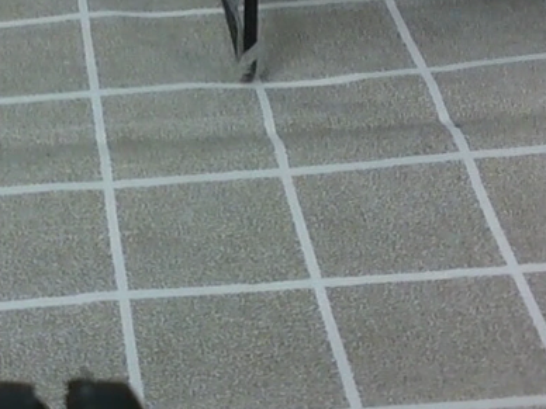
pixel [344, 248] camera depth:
336 mm
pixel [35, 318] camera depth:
309 mm
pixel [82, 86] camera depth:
375 mm
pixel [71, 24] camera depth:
397 mm
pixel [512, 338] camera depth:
319 mm
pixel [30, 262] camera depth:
322 mm
